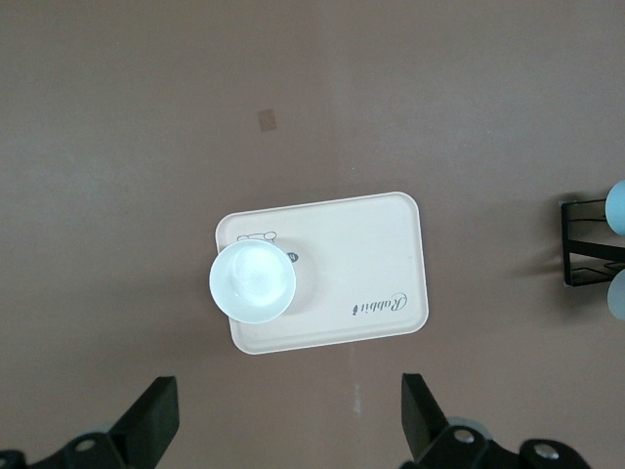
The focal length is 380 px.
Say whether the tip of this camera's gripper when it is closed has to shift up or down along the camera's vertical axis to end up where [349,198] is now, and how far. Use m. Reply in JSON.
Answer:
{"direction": "up", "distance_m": 0.122}

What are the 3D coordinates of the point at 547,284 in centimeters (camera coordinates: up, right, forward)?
(-7.3, 36.6, 59.2)

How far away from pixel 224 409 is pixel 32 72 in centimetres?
57.6

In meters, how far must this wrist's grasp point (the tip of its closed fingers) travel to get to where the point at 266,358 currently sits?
0.452

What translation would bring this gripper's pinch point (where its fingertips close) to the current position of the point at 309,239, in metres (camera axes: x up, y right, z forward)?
(0.061, 0.001, 0.409)

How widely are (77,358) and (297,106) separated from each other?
513mm

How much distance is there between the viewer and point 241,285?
0.562 meters

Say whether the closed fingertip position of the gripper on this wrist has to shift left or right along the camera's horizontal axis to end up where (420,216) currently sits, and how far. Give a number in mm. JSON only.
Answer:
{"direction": "right", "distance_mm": 170}

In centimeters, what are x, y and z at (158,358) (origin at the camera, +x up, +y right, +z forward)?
(-18.6, -24.5, 58.8)

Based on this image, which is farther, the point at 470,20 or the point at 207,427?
the point at 207,427

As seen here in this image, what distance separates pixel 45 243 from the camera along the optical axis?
566mm

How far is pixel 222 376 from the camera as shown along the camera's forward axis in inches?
23.38

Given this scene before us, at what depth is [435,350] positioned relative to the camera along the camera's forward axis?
1.963ft

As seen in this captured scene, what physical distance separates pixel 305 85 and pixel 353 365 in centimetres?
43.3

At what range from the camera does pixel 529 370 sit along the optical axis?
60.6 cm

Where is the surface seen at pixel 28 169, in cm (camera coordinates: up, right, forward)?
(10.2, -42.3, 55.3)

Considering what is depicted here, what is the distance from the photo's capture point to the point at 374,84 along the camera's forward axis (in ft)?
1.810

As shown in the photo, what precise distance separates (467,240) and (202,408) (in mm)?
493

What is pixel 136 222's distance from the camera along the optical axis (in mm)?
566

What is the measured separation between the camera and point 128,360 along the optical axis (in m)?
0.587

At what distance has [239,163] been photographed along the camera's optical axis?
0.560 metres

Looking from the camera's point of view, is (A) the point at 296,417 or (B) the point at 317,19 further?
(A) the point at 296,417

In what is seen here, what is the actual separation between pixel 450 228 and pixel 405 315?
0.495 ft

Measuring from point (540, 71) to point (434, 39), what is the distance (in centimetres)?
16.7

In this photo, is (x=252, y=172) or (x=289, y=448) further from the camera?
(x=289, y=448)
